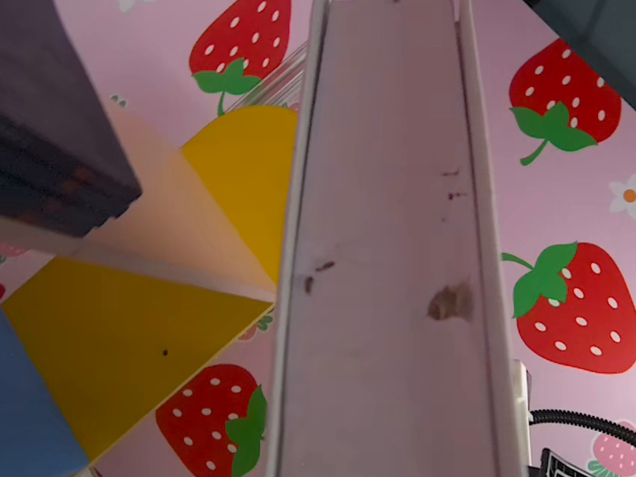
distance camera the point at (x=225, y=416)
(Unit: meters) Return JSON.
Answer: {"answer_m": 0.79}
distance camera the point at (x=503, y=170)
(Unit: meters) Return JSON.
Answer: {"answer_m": 0.74}
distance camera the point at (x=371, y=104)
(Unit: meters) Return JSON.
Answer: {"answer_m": 0.11}
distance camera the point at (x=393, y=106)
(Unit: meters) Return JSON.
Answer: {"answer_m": 0.11}
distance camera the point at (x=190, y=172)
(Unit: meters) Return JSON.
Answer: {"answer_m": 0.55}
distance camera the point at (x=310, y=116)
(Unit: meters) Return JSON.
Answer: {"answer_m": 0.11}
